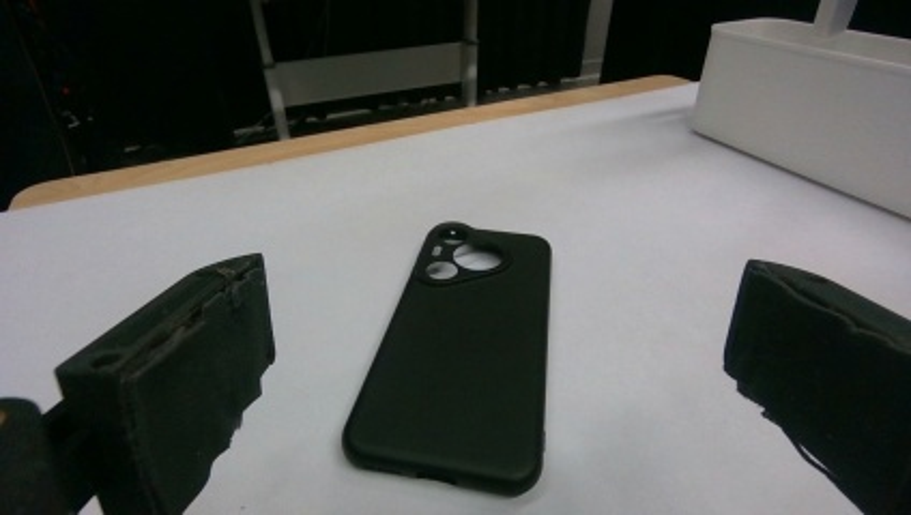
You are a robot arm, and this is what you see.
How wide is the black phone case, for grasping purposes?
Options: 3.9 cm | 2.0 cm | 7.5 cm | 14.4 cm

7.5 cm

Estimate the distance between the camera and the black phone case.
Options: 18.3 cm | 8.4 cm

18.3 cm

